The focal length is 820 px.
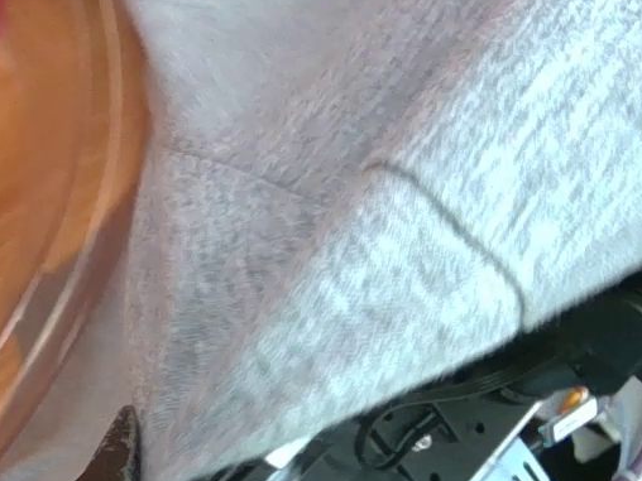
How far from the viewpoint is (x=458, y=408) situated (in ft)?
1.422

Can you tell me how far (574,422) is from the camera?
0.485 meters

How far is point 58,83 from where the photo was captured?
377mm

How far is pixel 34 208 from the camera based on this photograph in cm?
35.3

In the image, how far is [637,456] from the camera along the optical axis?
0.498 meters

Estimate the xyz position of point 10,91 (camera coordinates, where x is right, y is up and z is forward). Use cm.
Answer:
(-14.1, 6.9, 36.3)

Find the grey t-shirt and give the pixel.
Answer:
[469, 112]

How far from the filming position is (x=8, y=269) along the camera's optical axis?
338 mm

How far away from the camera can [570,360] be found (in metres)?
0.385

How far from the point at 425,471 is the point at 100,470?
0.327 metres

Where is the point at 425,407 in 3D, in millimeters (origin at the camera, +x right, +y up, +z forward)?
(50, -84, 422)

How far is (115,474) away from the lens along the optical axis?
0.106 metres
